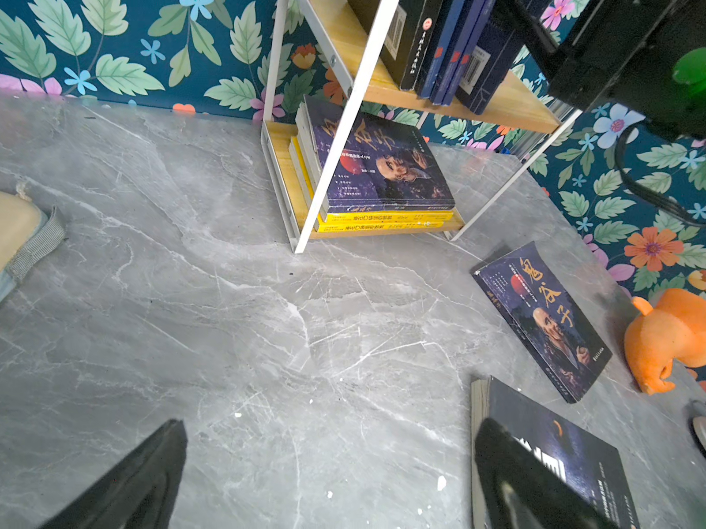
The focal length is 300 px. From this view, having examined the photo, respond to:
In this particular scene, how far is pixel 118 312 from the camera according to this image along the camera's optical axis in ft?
0.855

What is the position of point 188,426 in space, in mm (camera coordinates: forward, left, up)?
(239, 140, -129)

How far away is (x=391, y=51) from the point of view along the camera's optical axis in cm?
23.8

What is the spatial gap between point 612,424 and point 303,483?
0.459m

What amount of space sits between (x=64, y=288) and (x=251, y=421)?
206 mm

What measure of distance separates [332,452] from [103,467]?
0.182m

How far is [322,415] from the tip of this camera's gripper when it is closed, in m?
0.216

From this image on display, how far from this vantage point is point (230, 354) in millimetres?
283

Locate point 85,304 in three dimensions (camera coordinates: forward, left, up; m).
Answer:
(0.253, 0.245, -0.034)

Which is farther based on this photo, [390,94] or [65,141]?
[65,141]

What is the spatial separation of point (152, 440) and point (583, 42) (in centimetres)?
27.5

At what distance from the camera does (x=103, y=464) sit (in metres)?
0.206

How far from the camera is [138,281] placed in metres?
0.281

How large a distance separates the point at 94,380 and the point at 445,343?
0.376m

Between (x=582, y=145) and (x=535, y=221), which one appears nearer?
(x=535, y=221)

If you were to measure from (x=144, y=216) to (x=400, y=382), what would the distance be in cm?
34.2

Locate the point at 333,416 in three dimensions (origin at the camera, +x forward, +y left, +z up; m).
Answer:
(0.294, 0.021, -0.143)

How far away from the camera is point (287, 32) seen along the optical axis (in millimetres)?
432

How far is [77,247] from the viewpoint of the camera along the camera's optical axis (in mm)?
274

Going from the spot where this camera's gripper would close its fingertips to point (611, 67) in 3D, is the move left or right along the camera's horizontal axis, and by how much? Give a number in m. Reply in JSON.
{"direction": "right", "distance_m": 0.150}

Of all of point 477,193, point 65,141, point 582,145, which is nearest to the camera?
point 65,141

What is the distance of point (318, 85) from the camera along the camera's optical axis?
51.2 cm

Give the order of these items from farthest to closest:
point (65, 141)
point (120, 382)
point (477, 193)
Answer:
1. point (477, 193)
2. point (65, 141)
3. point (120, 382)

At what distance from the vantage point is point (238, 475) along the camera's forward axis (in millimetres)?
237

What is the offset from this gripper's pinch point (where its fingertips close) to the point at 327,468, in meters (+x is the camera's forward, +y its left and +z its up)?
(0.174, 0.016, -0.123)

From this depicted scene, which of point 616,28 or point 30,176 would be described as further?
point 30,176

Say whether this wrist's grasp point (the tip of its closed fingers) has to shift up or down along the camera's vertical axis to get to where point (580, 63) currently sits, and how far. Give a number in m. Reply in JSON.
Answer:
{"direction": "up", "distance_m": 0.163}
